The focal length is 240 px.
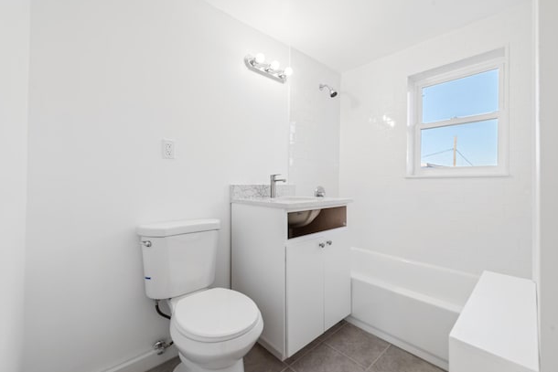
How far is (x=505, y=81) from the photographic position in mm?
1757

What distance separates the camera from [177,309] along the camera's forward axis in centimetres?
111

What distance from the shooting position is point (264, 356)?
1506mm

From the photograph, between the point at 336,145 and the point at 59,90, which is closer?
the point at 59,90

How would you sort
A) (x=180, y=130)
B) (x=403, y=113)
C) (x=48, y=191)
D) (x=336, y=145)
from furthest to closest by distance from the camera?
(x=336, y=145) > (x=403, y=113) > (x=180, y=130) > (x=48, y=191)

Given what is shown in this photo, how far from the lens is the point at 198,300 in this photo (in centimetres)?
120

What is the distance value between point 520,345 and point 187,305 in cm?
120

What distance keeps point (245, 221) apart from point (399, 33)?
6.39ft

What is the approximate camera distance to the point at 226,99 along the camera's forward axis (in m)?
1.72

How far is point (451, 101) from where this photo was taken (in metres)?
2.10

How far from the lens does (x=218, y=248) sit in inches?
66.6

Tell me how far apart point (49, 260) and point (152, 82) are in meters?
1.05

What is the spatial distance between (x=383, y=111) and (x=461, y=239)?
50.8 inches

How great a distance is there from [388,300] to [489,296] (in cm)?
83

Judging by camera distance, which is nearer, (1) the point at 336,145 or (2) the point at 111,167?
(2) the point at 111,167

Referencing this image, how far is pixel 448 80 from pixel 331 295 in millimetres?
2053

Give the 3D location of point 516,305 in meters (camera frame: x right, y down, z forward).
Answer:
(0.83, 0.42, 0.86)

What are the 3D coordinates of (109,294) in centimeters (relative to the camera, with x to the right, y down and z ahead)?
(-90, 57, 125)

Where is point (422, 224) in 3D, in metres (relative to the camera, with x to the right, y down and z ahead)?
(1.23, 0.33, 2.10)

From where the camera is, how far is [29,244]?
104 centimetres

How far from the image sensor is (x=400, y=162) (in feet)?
7.33

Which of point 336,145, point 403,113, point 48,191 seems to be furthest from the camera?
point 336,145

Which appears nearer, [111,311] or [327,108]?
[111,311]
